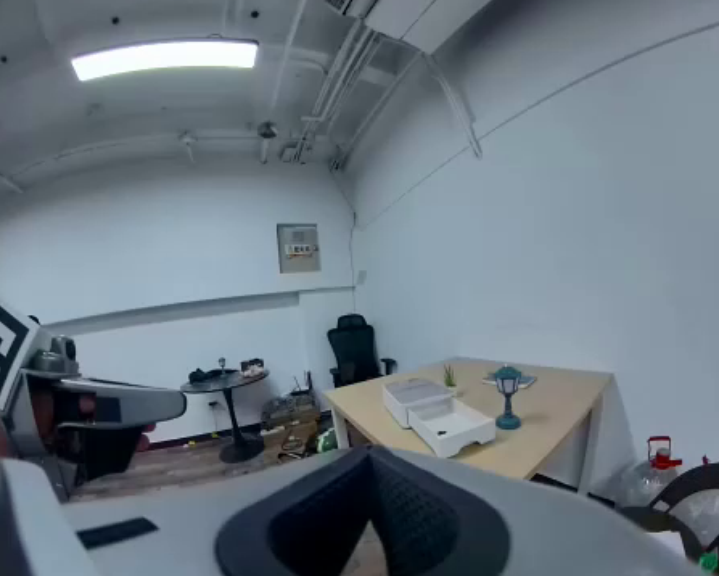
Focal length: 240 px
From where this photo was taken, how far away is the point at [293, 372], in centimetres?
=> The depth is 252.7 centimetres.
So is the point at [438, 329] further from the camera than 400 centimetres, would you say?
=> no
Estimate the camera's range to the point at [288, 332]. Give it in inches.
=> That's 102.0 inches.
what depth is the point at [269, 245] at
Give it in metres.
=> The point at [269, 245] sits about 2.576 metres away.
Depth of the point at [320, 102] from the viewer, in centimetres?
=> The depth is 200.6 centimetres.
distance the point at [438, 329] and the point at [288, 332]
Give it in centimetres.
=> About 161.6 centimetres apart.
